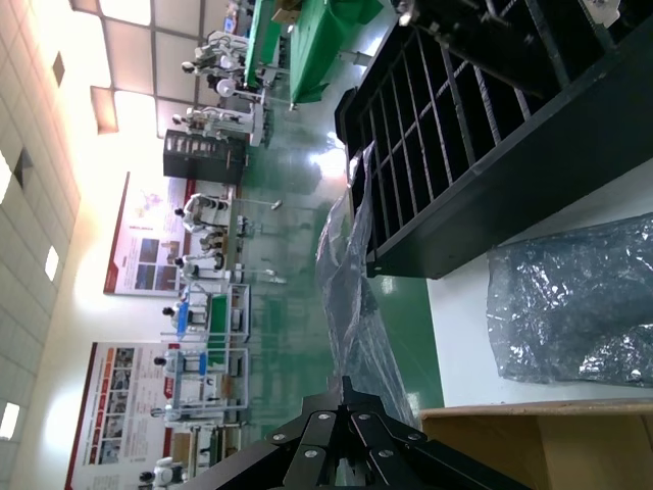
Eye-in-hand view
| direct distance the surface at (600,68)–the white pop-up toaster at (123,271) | Not in this picture. |
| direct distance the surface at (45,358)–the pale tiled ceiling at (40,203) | 2.39 metres. |
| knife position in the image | Knife not visible. |
